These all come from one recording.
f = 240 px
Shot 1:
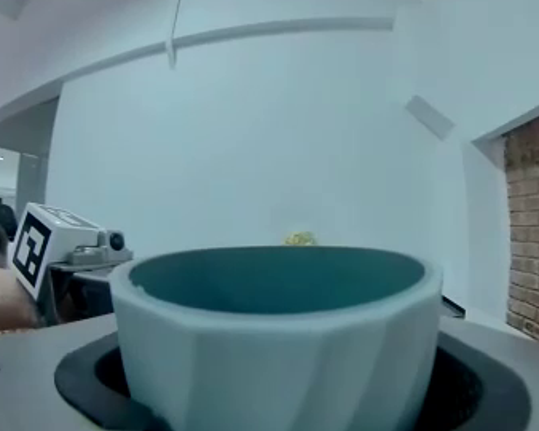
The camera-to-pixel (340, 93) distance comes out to 102.7 cm.
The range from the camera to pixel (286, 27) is 104.9 cm.
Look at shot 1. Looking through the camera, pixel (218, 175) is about 113.4 cm away.
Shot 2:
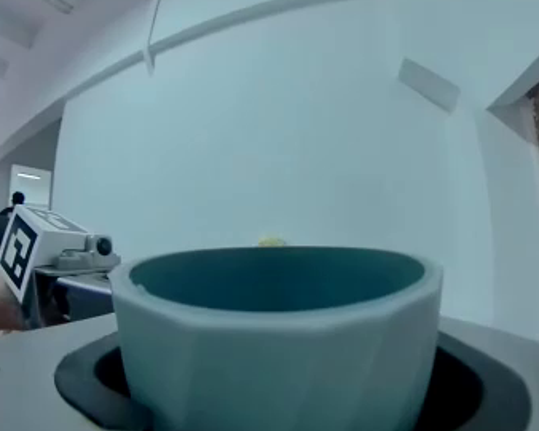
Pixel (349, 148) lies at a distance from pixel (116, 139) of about 125.7 cm.
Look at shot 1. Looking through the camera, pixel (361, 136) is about 101.5 cm away.
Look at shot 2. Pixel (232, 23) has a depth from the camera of 98.4 cm.
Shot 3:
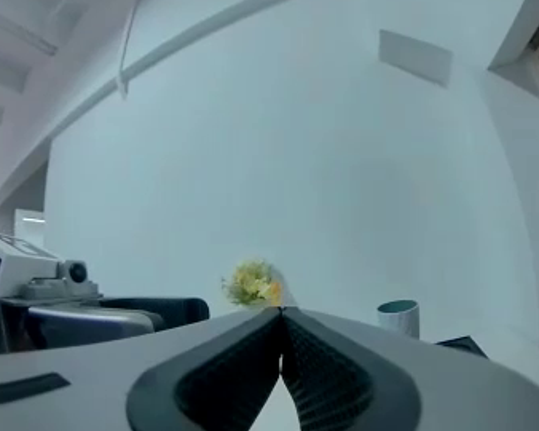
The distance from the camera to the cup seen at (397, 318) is 38.0 cm.
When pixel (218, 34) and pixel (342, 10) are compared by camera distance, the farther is pixel (218, 34).
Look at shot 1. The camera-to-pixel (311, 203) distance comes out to 105.8 cm.
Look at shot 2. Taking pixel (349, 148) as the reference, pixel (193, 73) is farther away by 24.3 cm.
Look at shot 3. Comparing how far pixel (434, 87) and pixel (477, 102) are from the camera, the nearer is pixel (477, 102).
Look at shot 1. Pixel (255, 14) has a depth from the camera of 103.7 cm.
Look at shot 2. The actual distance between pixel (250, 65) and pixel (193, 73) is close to 31.9 cm.
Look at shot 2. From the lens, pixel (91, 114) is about 133.9 cm away.
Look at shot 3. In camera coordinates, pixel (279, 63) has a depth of 78.3 cm.
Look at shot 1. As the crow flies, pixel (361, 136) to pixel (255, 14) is 88.0 cm.
